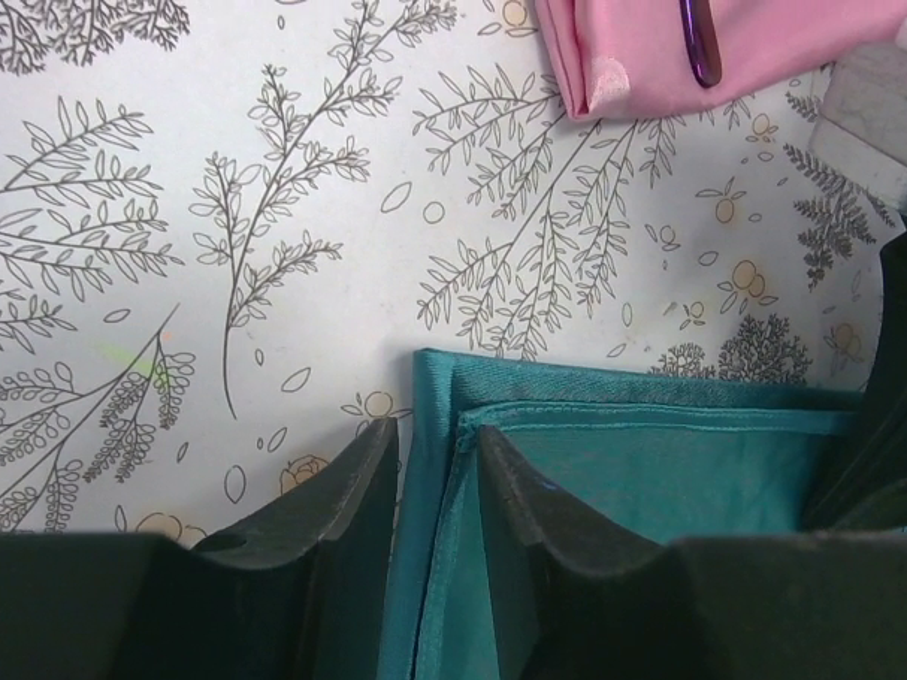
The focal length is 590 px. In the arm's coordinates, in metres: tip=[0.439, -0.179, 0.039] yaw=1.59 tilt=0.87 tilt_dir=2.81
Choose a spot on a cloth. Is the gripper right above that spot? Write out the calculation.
Cloth: pixel (617, 51)
Going straight down, the gripper lands at: (425, 429)
Offset right in the image ≈ 0.052 m
Offset up in the image ≈ 0.102 m
Image right, in the arm's axes = (cos(yaw), sin(yaw)) = (cos(1.59), sin(1.59)) = (-0.019, 1.000)
Image up, in the arm's axes = (-sin(yaw), cos(yaw)) = (-1.000, -0.019)
Move = offset right × image right + offset up × image up = 0.052 × (-0.019, 1.000) + 0.102 × (-1.000, -0.019) = (-0.103, 0.050) m
Goal = tip + move = (0.439, -0.179) + (-0.103, 0.050) = (0.336, -0.129) m
Distance to move = √((-0.103)² + 0.050²) = 0.114 m
Lined up (within 0.02 m)? 0.114 ≥ 0.02, so no
